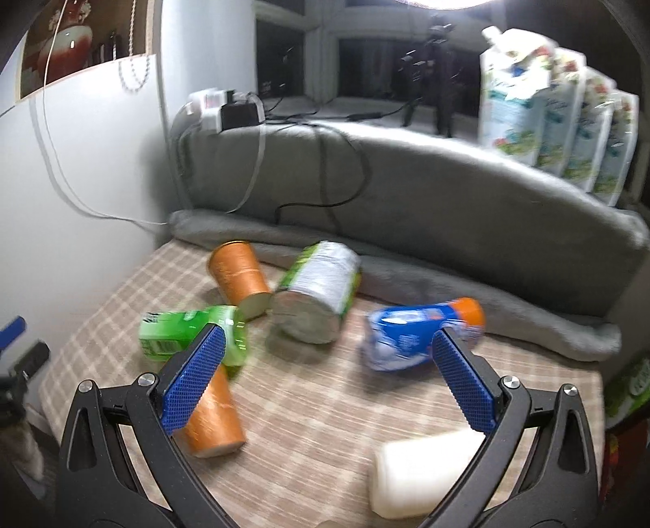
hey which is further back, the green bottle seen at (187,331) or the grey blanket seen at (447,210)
the grey blanket
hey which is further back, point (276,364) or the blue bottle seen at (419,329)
point (276,364)
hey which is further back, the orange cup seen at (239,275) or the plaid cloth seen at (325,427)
the orange cup
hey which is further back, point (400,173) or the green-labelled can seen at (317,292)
point (400,173)
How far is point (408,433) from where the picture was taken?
18.4cm
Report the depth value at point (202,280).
35.1cm
